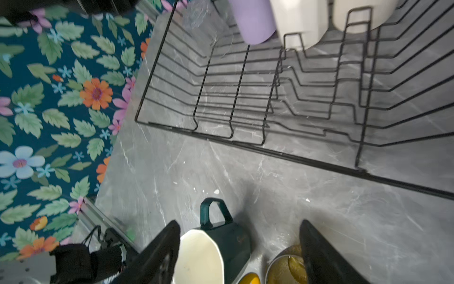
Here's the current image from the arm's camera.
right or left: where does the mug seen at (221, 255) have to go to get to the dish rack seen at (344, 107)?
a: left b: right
b

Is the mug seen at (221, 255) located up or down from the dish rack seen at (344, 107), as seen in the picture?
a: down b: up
a

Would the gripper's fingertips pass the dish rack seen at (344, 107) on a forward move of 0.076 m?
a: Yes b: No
b

